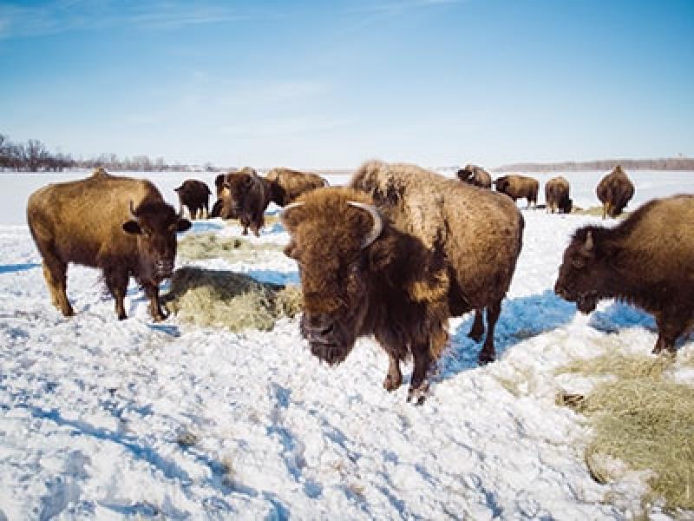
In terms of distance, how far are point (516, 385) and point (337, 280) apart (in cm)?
300

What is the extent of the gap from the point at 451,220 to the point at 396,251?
1.20 m

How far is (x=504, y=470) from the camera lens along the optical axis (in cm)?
360

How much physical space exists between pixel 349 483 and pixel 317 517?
47 cm

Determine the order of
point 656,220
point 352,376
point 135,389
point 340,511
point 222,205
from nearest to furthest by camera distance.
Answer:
point 340,511, point 135,389, point 352,376, point 656,220, point 222,205

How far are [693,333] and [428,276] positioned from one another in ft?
16.7

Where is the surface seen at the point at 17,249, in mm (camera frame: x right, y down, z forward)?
(-9576, -315, 12250)

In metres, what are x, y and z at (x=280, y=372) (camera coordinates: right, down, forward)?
(-0.79, 1.34, 5.03)

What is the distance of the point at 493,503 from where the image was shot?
323cm

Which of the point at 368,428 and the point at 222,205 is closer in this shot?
the point at 368,428

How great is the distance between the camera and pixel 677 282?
19.1 feet

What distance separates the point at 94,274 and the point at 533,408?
30.8 feet

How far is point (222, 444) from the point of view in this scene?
338 cm

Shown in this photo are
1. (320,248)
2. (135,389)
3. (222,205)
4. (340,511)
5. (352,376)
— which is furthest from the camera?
(222,205)

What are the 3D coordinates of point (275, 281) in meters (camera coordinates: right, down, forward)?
(-1.60, 0.48, 9.41)

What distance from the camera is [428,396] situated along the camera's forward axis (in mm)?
4805

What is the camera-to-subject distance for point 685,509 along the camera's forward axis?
3125 mm

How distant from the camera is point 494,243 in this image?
5359 millimetres

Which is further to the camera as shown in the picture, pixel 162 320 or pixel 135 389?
pixel 162 320

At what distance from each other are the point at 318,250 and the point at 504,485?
7.99 feet

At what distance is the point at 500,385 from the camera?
16.8ft

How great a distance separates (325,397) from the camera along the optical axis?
15.0 ft

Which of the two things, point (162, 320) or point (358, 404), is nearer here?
point (358, 404)
